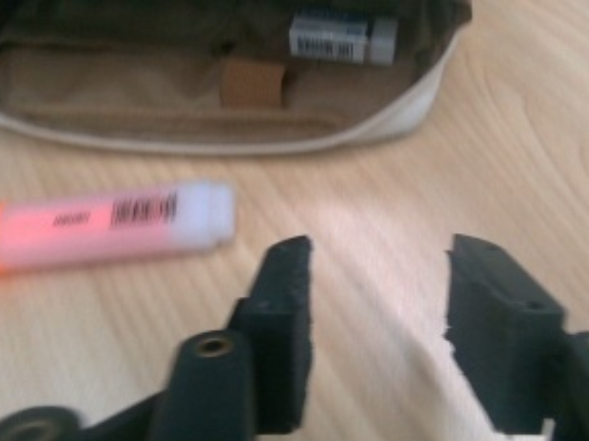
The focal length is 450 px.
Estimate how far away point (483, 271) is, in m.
0.086
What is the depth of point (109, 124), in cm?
18.3
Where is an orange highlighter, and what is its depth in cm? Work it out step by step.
Location: (175, 218)
Endpoints: (67, 200), (73, 261)
Span in the image = sqrt((73 - 67)**2 + (261 - 200)**2) = 61 px
Actual span ~ 2.2 cm
Distance from the camera = focal length * actual span / span in the image = 450 * 2.2 / 61 = 16.2 cm
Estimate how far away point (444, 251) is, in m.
0.153
